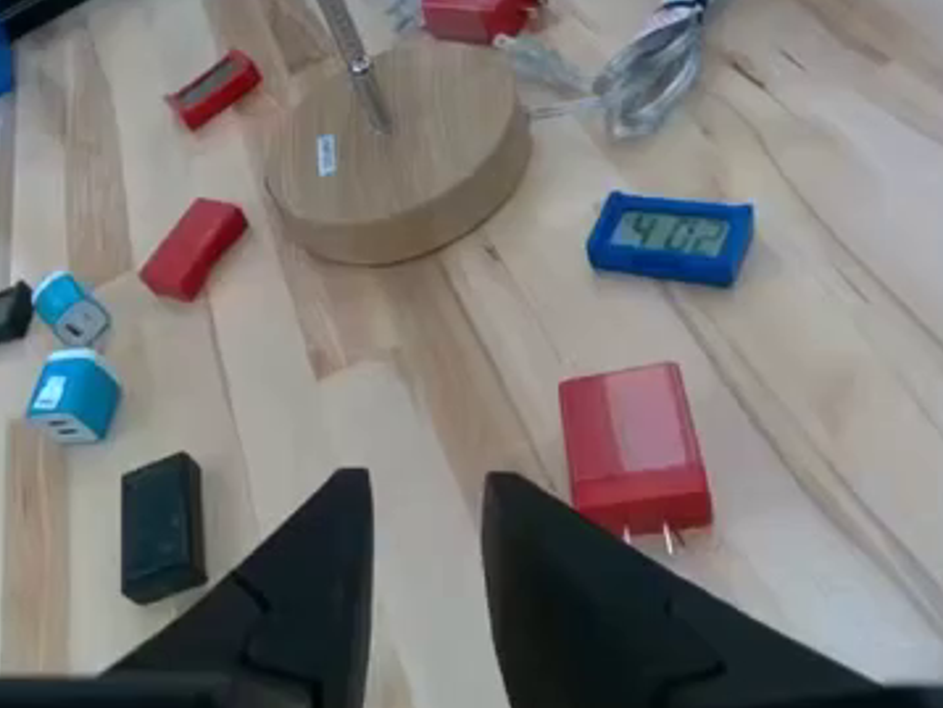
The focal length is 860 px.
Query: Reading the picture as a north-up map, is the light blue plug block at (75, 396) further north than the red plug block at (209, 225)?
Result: no
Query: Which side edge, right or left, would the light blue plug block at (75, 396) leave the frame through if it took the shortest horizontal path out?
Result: left
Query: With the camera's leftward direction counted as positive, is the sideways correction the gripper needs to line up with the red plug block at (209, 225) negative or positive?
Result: positive
